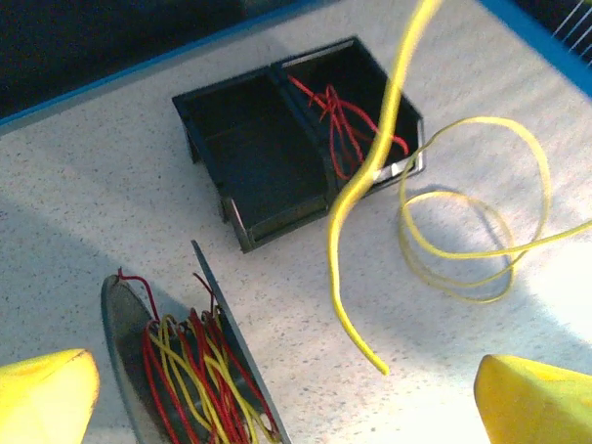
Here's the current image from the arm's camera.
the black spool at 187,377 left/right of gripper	left
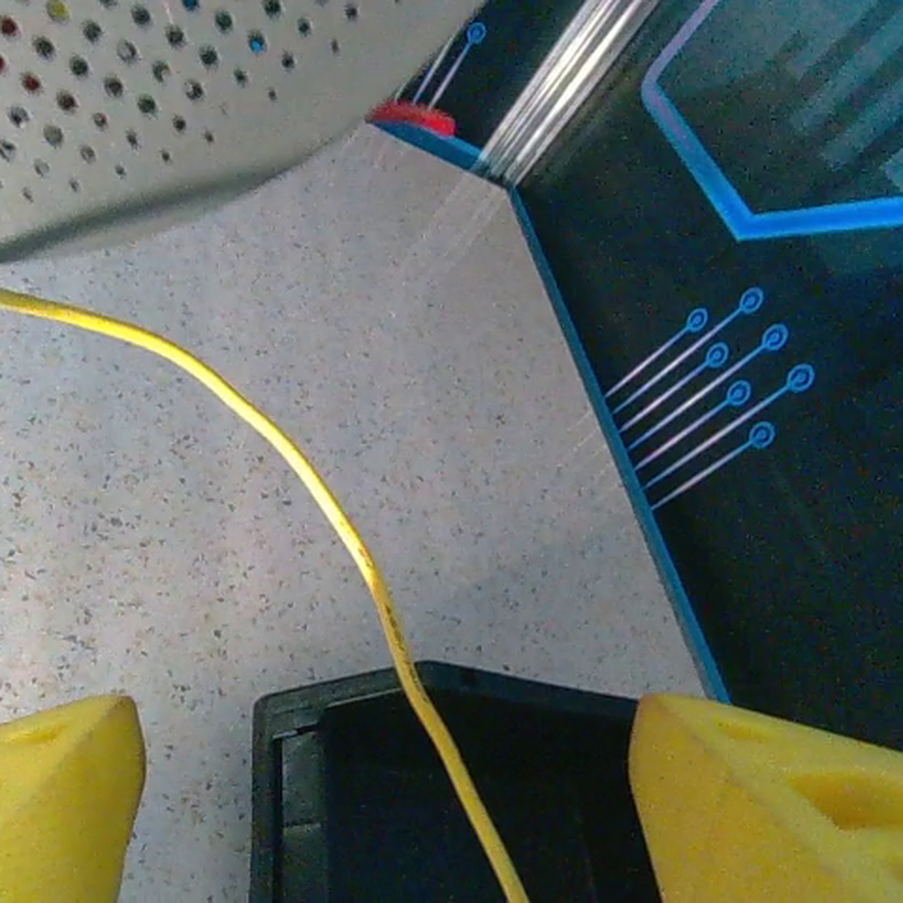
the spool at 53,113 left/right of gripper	left
